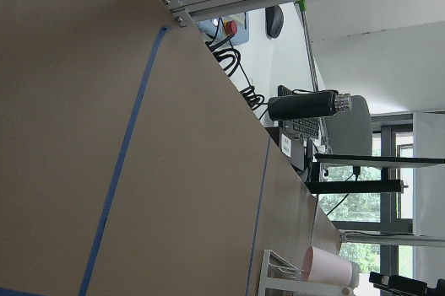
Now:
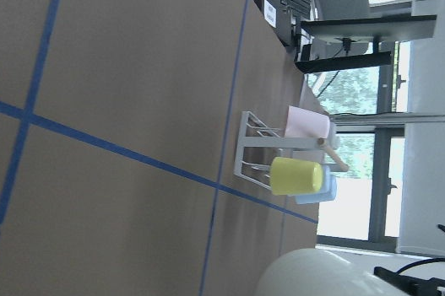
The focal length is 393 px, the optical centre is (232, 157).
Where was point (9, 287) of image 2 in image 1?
out of view
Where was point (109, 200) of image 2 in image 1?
out of view
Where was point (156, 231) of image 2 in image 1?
out of view
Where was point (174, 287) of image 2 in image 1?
out of view
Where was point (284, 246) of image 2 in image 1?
out of view
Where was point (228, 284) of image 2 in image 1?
out of view
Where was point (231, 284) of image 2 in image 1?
out of view
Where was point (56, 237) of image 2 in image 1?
out of view
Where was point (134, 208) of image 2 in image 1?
out of view
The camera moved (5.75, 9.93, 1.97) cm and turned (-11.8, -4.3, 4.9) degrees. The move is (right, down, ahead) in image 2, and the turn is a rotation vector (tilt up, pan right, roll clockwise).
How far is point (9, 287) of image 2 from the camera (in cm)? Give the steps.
Match in image 1: out of view, so can't triangulate
Estimated depth ~ 33.7 cm
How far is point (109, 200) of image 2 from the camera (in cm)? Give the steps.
Match in image 1: out of view, so can't triangulate
Estimated depth ~ 43.3 cm
